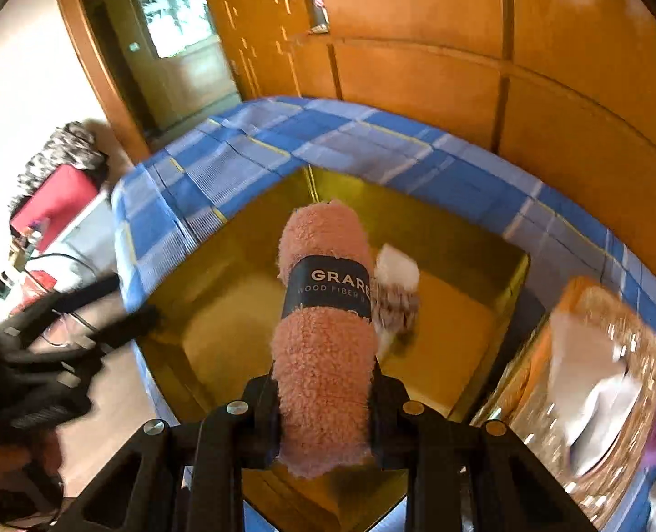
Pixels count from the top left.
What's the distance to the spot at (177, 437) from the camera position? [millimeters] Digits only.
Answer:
64
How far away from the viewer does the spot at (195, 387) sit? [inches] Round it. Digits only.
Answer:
9
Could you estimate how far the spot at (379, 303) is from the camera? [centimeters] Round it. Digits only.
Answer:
21
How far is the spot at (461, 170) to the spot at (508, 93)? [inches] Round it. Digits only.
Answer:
6
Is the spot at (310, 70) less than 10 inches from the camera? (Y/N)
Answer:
N.
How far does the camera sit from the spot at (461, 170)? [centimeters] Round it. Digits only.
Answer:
35
